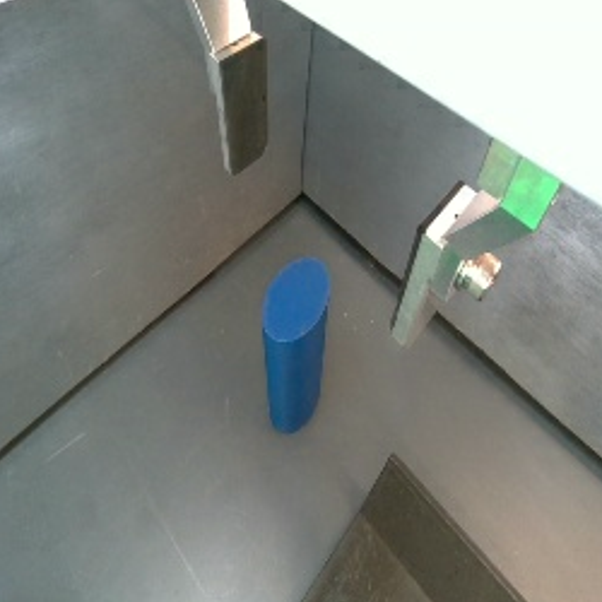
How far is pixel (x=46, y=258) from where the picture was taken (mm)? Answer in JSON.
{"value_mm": 287}
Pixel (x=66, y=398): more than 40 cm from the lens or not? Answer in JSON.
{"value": false}
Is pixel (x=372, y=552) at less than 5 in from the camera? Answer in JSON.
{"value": false}
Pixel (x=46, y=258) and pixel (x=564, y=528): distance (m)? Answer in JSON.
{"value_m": 0.410}
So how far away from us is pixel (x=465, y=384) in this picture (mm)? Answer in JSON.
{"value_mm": 318}
